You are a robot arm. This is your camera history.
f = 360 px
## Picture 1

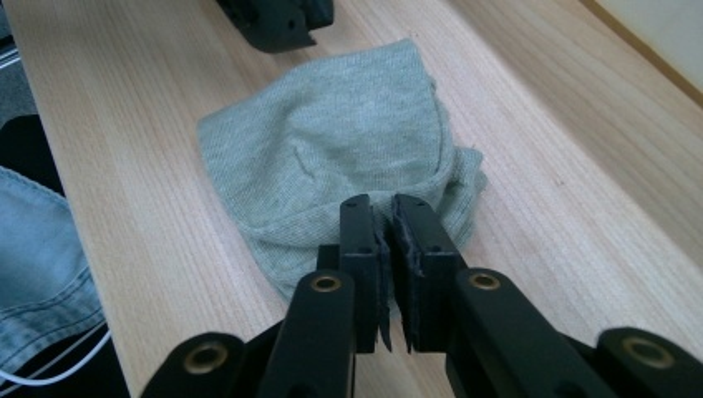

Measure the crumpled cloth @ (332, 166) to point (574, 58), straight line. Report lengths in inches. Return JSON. {"result_in": 4}
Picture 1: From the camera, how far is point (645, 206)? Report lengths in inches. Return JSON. {"result_in": 5}
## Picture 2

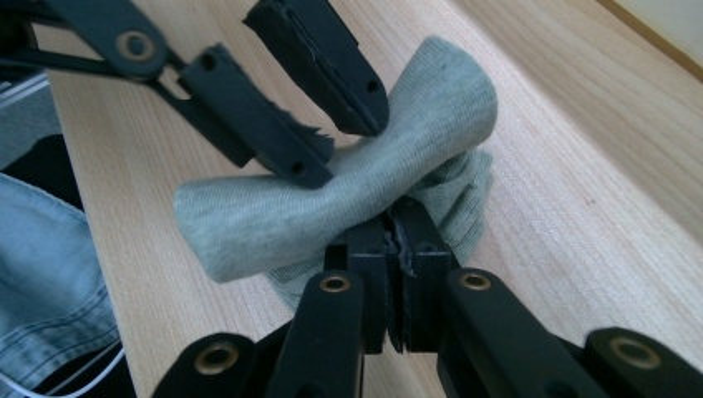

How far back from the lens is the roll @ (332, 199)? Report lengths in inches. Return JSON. {"result_in": 3}
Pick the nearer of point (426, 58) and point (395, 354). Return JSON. {"result": "point (426, 58)"}
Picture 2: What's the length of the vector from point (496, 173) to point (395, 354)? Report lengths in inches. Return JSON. {"result_in": 3}
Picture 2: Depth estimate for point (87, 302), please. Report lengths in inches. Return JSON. {"result_in": 9}
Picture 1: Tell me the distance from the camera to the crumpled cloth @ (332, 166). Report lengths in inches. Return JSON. {"result_in": 4}
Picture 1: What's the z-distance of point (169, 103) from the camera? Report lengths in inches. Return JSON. {"result_in": 6}
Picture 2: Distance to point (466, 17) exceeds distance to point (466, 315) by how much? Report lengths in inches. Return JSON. {"result_in": 4}
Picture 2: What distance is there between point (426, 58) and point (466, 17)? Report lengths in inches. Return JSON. {"result_in": 4}
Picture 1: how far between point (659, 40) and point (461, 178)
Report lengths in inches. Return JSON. {"result_in": 4}
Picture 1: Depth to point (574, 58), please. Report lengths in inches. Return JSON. {"result_in": 5}
